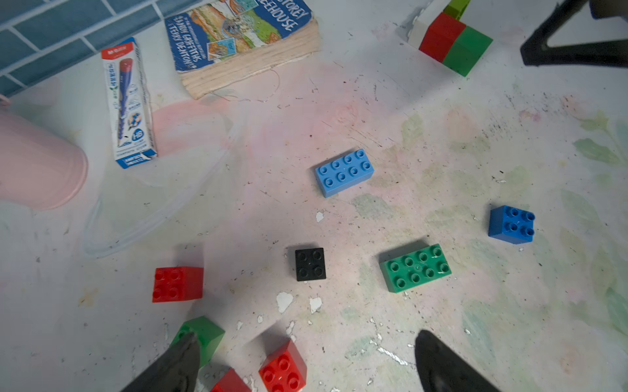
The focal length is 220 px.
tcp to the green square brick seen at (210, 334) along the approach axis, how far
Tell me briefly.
Roughly 3.2in ahead of the tips.

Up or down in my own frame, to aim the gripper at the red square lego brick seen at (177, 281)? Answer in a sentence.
It's down in the gripper's frame.

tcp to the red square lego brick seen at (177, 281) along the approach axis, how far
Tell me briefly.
Roughly 4.1in ahead of the tips.

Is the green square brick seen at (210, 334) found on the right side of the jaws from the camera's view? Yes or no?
No

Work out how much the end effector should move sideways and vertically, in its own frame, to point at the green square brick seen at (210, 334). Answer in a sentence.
It's 3.8in left and 4.5in down.

